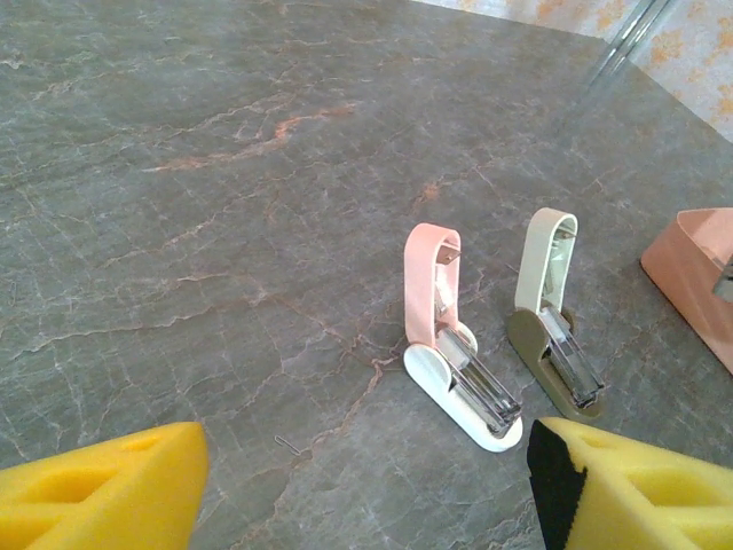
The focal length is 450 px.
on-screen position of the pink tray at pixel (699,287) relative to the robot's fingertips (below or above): above
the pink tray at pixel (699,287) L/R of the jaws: right
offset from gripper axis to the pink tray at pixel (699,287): right by 23.1 centimetres, down by 7.0 centimetres
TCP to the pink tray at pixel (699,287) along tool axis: 21.1 centimetres
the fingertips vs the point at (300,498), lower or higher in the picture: higher
